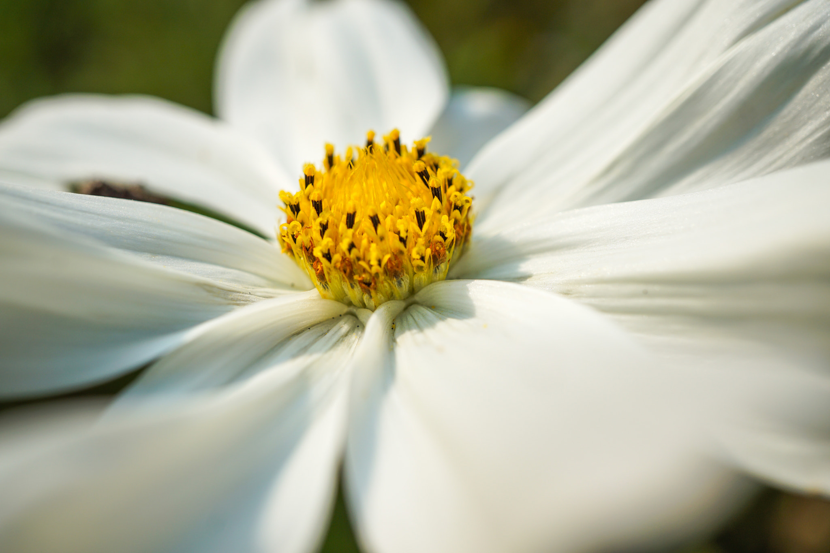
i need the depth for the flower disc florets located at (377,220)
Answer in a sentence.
In this image, the depth of the flower disc florets located at (377,220) is roughly 49 millimeters.
